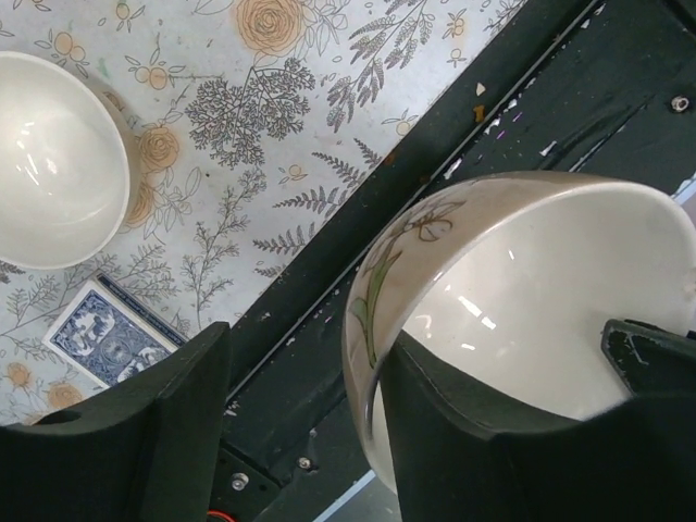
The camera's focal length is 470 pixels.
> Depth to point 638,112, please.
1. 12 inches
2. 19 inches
1
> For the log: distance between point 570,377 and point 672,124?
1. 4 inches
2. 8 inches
2
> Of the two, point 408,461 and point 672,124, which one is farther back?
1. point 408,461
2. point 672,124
2
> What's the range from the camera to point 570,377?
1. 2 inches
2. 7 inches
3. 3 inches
2
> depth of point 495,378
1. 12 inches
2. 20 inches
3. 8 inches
3
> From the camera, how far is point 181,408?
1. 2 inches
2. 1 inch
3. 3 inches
3
